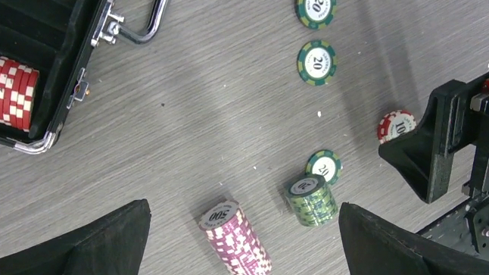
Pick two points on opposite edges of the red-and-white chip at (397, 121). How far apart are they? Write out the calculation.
True size ≈ 4.2 cm
Endpoints: (377, 132), (412, 115)
Size in pixels = √((412 − 377)² + (132 − 115)²) = 39 px
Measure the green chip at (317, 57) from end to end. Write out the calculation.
True size ≈ 3.9 cm
Endpoints: (317, 40), (317, 85)
Size in pixels = 85 − 40 = 45 px
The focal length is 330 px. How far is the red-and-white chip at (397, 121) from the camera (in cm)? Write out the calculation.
Depth = focal length × true size ÷ size in pixels = 330 × 4.2 ÷ 39 = 35.5 cm
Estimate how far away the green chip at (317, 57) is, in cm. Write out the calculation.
Depth = focal length × true size ÷ size in pixels = 330 × 3.9 ÷ 45 = 28.6 cm
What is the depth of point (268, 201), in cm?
31.7
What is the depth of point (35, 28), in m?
0.22
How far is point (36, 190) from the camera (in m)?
0.25
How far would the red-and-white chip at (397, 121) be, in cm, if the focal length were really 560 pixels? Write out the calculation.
Depth = focal length × true size ÷ size in pixels = 560 × 4.2 ÷ 39 = 60.3 cm
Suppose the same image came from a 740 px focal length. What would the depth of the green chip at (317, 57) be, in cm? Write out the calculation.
Depth = focal length × true size ÷ size in pixels = 740 × 3.9 ÷ 45 = 64.1 cm
